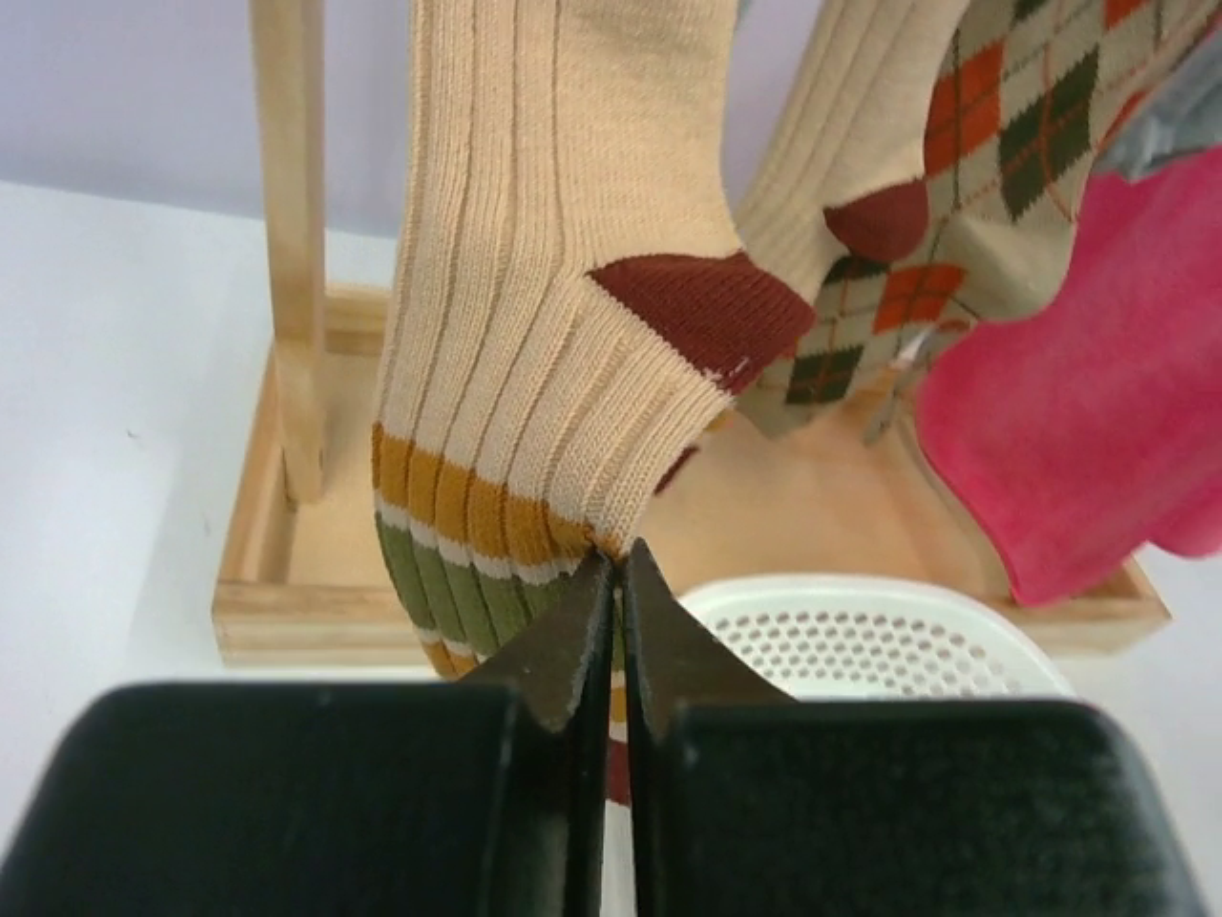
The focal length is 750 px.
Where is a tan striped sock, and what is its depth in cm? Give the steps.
Location: (583, 316)
Opposite edges: (388, 337), (797, 337)
Apparent size = 797 − 388 = 409 px
Actual size ≈ 8.2 cm
Distance from the camera = focal length × actual size ÷ apparent size = 750 × 8.2 ÷ 409 = 15.0 cm
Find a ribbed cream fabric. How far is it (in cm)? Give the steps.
Location: (850, 132)
Opposite edges: (786, 108), (923, 166)
Apparent size = √((923 − 786)² + (166 − 108)²) = 149 px
Actual size ≈ 5.6 cm
Distance from the camera = focal length × actual size ÷ apparent size = 750 × 5.6 ÷ 149 = 28.2 cm
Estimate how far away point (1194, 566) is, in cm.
62.2
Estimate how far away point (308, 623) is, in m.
0.33
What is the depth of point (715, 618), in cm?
35.7
